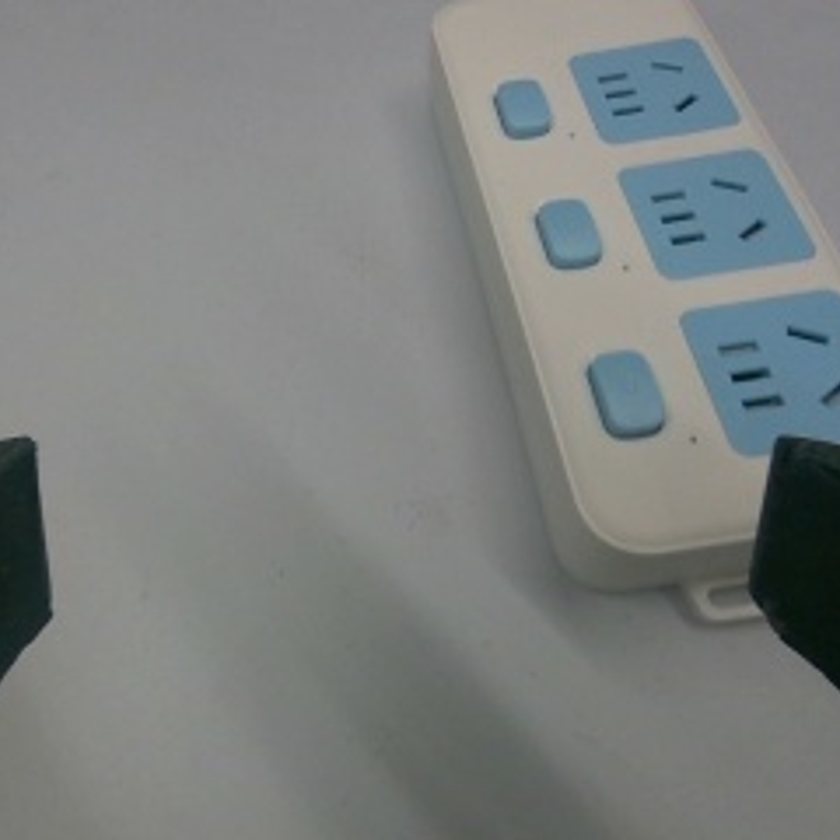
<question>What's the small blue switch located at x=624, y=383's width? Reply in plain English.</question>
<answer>Best guess: 1.2cm.</answer>
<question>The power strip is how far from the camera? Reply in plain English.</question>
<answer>Somewhere near 15.3cm.</answer>
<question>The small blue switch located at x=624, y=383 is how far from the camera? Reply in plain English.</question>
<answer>About 15.0cm.</answer>
